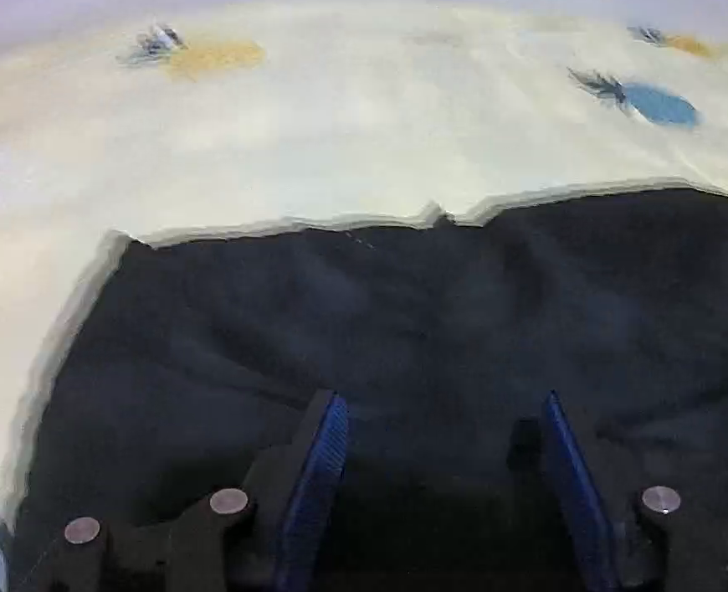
Operator: Does the pale yellow bedsheet at (303, 134) fall at a range of less than 40 inches from the camera? Write 1 for yes and 0 for no.
Robot: 1
Operator: Does the dark garment at (537, 335) fall at a range of less than 10 inches from the camera? Write 1 for yes and 0 for no.
Robot: 1
Operator: Does the spot at pixel (519, 325) fall at a range of less than 7 inches from the camera? Write 1 for yes and 0 for no.
Robot: 1
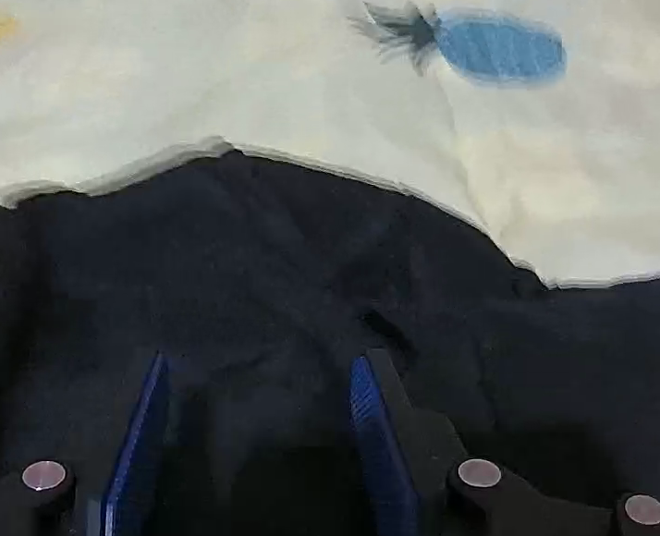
Operator: Does the spot at pixel (617, 380) fall at a range of less than 4 inches from the camera? Write 1 for yes and 0 for no.
Robot: 0
Operator: Does the spot at pixel (459, 160) fall at a range of less than 20 inches from the camera? Write 1 for yes and 0 for no.
Robot: 1
Operator: Does the spot at pixel (96, 36) fall at a range of less than 39 inches from the camera? Write 1 for yes and 0 for no.
Robot: 1
